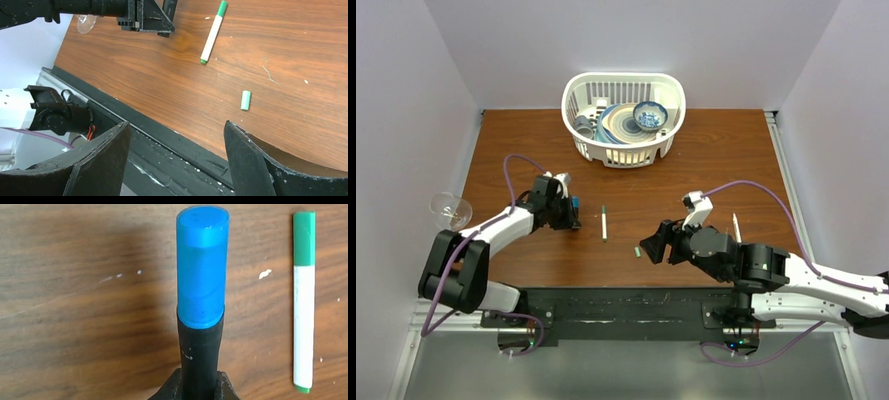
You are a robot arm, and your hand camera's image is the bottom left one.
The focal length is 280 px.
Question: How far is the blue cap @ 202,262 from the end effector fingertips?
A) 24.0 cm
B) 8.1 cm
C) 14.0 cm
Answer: B

